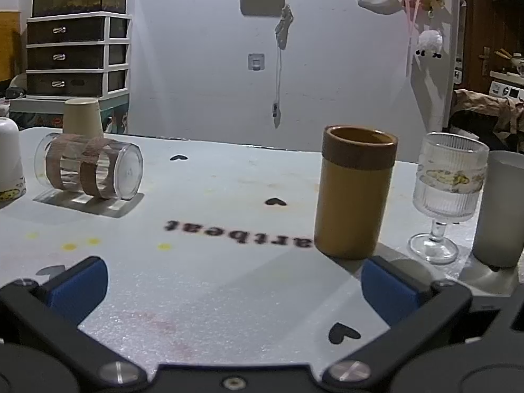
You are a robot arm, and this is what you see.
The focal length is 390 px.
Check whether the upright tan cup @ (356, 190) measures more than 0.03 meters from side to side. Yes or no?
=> Yes.
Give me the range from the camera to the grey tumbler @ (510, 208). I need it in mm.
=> Roughly 322 millimeters.
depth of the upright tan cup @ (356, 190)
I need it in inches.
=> Roughly 13.6 inches.
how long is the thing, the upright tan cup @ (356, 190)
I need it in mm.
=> Roughly 134 millimeters.
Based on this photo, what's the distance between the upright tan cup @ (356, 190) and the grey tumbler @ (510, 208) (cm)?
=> Roughly 16.6 centimeters.
